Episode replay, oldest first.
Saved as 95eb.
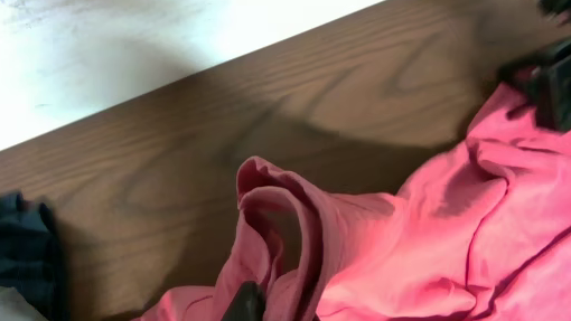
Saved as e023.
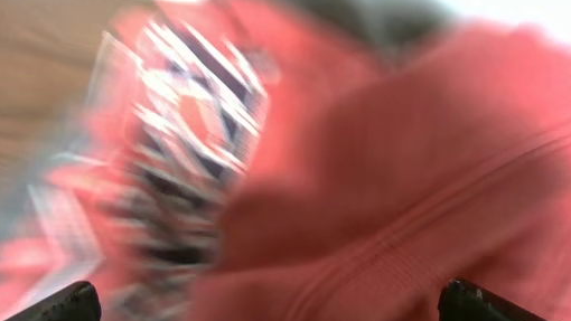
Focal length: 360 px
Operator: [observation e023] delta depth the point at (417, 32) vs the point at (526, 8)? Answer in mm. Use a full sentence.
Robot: Subtracting the depth of the point at (526, 8) from that of the point at (417, 32) gives 43 millimetres.
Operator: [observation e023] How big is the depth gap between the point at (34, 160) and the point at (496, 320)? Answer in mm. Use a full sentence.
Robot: The additional distance from the camera to the point at (34, 160), beyond the point at (496, 320), is 214 millimetres.
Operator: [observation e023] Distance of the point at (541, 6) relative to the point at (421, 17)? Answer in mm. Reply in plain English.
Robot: Straight-line distance, the point at (421, 17) to the point at (541, 6): 71 millimetres.
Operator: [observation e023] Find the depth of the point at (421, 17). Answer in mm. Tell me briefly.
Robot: The point at (421, 17) is at a depth of 270 millimetres.
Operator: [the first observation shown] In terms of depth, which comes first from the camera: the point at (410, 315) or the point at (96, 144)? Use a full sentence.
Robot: Looking at the point at (410, 315) and the point at (96, 144), the camera sits closer to the point at (410, 315).
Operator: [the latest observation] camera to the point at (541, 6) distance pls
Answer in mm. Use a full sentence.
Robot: Seen from the camera, the point at (541, 6) lies at a depth of 237 millimetres.
